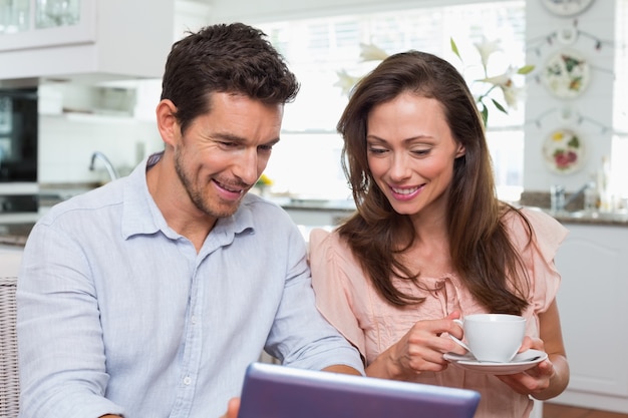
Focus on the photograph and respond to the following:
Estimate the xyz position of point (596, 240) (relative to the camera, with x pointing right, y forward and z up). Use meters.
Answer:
(1.45, 4.09, -0.16)

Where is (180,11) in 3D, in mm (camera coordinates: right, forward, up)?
(-1125, 6676, 1661)

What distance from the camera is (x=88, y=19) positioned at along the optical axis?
306 cm

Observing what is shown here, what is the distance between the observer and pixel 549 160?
5.20 meters

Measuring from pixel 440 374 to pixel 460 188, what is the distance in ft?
1.36

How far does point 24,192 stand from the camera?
15.4ft

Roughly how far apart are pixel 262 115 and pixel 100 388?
0.56 metres

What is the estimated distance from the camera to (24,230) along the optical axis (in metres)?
3.32

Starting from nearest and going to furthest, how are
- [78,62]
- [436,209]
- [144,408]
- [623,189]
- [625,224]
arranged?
[144,408], [436,209], [78,62], [625,224], [623,189]

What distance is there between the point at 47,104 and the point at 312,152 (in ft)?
7.17

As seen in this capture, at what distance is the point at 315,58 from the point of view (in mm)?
6602

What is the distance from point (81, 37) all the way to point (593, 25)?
3.36 m

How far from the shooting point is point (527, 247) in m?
1.78

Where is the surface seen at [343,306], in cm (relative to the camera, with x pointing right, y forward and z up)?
(6, 169, -21)

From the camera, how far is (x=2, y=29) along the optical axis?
349 cm

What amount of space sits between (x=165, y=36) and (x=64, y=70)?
43 cm

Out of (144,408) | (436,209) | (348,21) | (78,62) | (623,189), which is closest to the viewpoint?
(144,408)

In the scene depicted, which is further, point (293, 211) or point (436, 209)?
point (293, 211)

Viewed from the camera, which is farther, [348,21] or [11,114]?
[348,21]

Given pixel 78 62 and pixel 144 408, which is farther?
pixel 78 62

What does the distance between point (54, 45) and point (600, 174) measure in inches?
129

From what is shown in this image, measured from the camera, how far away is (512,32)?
18.3 ft

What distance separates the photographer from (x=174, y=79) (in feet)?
5.01
